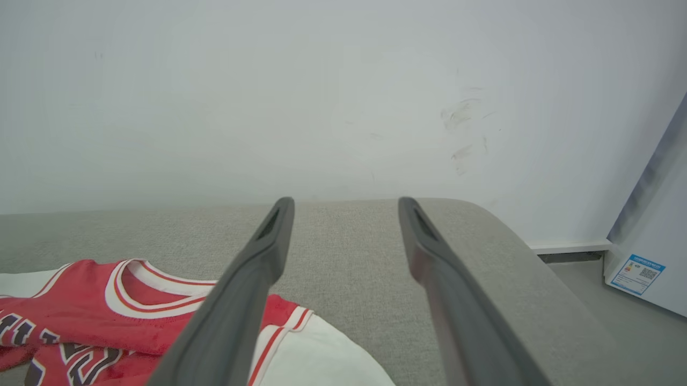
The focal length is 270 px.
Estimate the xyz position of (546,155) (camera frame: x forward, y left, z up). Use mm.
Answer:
(630, -497, 85)

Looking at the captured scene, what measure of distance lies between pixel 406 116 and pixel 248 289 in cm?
56.0

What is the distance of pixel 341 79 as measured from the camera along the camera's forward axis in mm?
531

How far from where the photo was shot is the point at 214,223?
406mm

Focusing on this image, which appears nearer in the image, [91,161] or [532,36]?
[532,36]

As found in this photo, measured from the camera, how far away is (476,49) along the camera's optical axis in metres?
0.511

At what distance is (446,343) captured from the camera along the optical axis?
6.6cm

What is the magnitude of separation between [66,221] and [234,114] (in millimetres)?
347

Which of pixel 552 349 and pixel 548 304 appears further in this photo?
pixel 548 304

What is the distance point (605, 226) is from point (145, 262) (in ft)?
3.628

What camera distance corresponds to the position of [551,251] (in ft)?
2.523

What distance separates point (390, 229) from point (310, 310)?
0.175 meters

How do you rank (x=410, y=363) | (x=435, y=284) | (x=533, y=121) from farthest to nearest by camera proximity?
(x=533, y=121) → (x=410, y=363) → (x=435, y=284)

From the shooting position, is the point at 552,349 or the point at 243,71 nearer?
the point at 552,349

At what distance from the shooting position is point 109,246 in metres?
0.354

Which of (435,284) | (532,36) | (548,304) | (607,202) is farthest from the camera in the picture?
(607,202)

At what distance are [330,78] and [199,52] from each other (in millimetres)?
255

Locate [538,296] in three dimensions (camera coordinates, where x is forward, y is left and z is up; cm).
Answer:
(29.0, -22.0, -11.9)

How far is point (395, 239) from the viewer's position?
1.191 ft

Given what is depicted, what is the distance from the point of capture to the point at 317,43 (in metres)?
0.498

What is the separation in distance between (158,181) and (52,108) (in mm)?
256

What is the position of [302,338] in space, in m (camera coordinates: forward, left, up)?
(0.237, 0.036, -0.135)

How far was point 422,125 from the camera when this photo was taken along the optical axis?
1.912 ft
